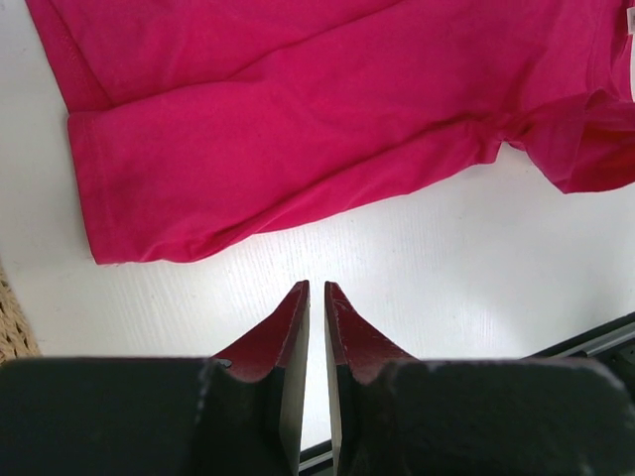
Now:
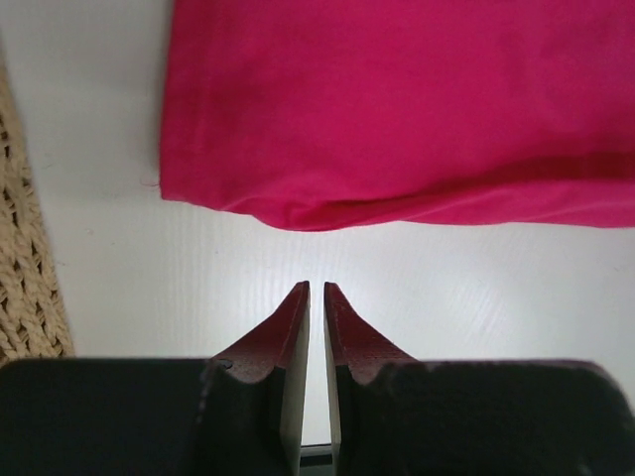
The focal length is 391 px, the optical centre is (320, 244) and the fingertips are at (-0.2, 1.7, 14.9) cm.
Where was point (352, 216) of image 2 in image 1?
[230, 237]
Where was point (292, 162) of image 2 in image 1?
[174, 212]
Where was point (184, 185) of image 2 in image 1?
[109, 251]
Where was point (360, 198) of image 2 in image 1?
[232, 224]
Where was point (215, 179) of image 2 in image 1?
[128, 240]
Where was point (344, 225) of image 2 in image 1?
[227, 245]
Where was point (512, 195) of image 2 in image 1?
[330, 188]
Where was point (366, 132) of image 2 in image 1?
[216, 180]
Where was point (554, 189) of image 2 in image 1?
[351, 174]
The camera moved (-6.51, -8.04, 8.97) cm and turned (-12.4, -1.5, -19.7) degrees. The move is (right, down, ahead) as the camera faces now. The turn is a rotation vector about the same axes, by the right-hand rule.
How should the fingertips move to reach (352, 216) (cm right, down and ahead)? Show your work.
In image 1: (230, 237)
Lens distortion: small
Corrected for the turn = (230, 237) rotated by (12.4, 1.5, 19.7) degrees = (260, 123)
Shift in y = 123 - 216 = -93 px
Pixels from centre = 123 - 244 = -121 px
Depth = (focal length * move down - pixels from centre * move ahead) / shift = (391 * (-8.04) - (-121) * 8.97) / (-93) = (-3143.64 - (-1085.37)) / (-93) = -2058.27 / (-93) = 22.1 cm
Right of the camera = (x - centre x) * depth / focal length = (352 - 320) * 22.1 / 391 = 1.8 cm
Down from the camera = (y - centre y) * depth / focal length = (216 - 244) * 22.1 / 391 = -1.6 cm
From the fingertips = (right, down, depth) - fingertips = (1.8, -1.6, 22.1) - (-0.2, 1.7, 14.9) = (2.0, -3.3, 7.2) cm
Between the fingers? no
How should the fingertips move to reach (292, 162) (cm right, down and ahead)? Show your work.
In image 1: (174, 212)
Lens distortion: small
Corrected for the turn = (174, 212) rotated by (12.4, 1.5, 19.7) degrees = (213, 77)
Shift in y = 77 - 162 = -85 px
Pixels from centre = 77 - 244 = -167 px
Depth = (focal length * move down - pixels from centre * move ahead) / shift = (391 * (-8.04) - (-167) * 8.97) / (-85) = (-3143.64 - (-1497.99)) / (-85) = -1645.65 / (-85) = 19.4 cm
Right of the camera = (x - centre x) * depth / focal length = (292 - 320) * 19.4 / 391 = -1.4 cm
Down from the camera = (y - centre y) * depth / focal length = (162 - 244) * 19.4 / 391 = -4.1 cm
From the fingertips = (right, down, depth) - fingertips = (-1.4, -4.1, 19.4) - (-0.2, 1.7, 14.9) = (-1.2, -5.8, 4.5) cm
Between the fingers? no
